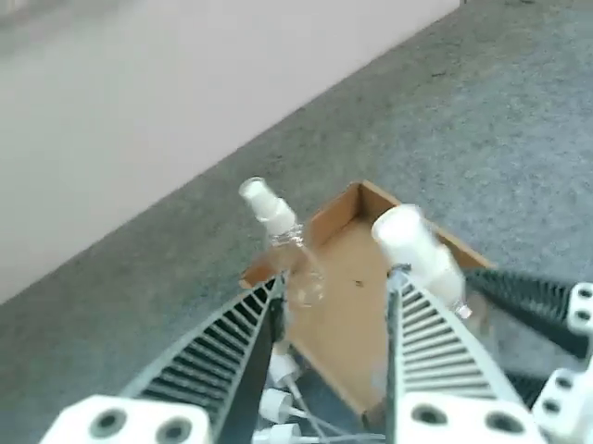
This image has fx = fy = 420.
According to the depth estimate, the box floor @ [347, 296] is 14.8 inches from the camera.
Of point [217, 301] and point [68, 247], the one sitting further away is point [68, 247].
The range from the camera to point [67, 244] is 18.7 inches.
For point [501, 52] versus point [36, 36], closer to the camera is point [36, 36].
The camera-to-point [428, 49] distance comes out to 22.4 inches.
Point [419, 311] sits 4.2 inches from the camera.
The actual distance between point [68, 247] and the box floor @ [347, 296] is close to 12.7 inches.
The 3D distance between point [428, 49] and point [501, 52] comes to 3.6 inches.
